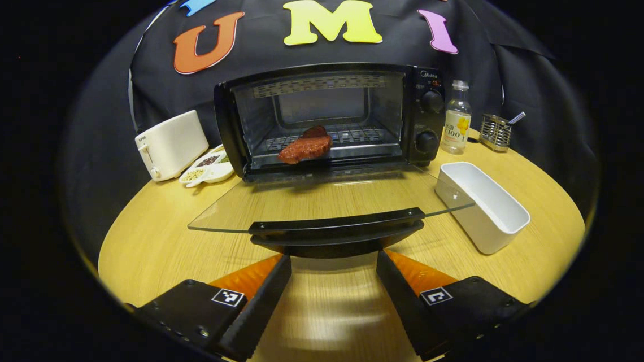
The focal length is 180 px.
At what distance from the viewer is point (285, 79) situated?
20.2 cm

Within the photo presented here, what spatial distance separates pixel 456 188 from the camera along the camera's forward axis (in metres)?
0.167

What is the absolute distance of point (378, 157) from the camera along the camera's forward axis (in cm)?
25.4

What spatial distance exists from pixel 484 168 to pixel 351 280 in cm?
34.8

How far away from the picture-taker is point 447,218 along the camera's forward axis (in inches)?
6.88

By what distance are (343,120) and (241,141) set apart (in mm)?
251

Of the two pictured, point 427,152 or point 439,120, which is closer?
point 439,120

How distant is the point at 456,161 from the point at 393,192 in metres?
0.192

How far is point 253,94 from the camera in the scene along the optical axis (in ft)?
0.824

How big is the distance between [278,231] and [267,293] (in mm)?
48

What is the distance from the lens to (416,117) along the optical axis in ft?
0.695

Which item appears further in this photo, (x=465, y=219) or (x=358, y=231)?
(x=465, y=219)

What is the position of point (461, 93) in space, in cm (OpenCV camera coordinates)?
(27.6, -20.2, 23.9)

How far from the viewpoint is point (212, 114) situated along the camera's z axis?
1.601ft

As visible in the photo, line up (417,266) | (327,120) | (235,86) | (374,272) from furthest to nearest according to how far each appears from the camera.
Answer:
1. (327,120)
2. (235,86)
3. (374,272)
4. (417,266)

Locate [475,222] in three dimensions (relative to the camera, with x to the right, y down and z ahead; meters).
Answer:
(0.159, 0.050, 0.133)

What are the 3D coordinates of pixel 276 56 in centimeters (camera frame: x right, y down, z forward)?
(-15.5, -44.7, 42.9)

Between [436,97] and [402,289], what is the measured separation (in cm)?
25.2

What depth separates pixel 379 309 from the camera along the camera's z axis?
103 millimetres

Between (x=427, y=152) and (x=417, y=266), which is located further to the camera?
(x=427, y=152)

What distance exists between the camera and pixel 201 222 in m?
0.219

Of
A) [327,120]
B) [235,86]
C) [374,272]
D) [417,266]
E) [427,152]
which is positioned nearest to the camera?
[417,266]

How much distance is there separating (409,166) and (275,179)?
0.218 meters
